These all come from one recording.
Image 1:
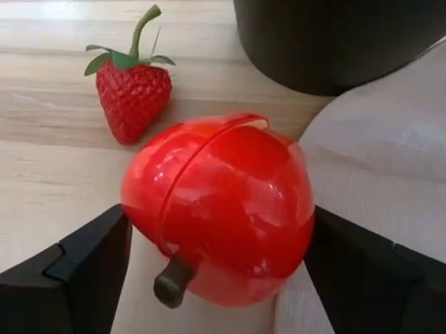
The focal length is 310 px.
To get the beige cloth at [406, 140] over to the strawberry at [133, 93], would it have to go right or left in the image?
left
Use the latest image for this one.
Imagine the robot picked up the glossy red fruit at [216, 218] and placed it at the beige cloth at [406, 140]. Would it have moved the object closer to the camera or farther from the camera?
farther
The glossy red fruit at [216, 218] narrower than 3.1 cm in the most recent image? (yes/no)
no
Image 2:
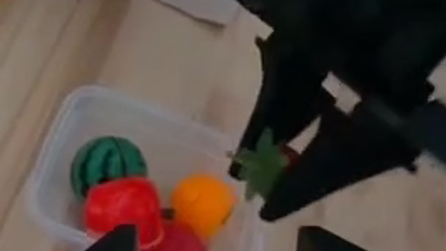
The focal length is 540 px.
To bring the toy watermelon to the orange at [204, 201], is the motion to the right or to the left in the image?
right
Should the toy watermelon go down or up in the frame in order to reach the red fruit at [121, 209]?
down
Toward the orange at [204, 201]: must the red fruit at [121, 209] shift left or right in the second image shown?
right
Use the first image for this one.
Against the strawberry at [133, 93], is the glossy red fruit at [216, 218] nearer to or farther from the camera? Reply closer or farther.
closer
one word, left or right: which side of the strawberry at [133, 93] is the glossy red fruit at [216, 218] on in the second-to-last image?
right
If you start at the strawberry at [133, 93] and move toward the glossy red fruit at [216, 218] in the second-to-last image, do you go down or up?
down
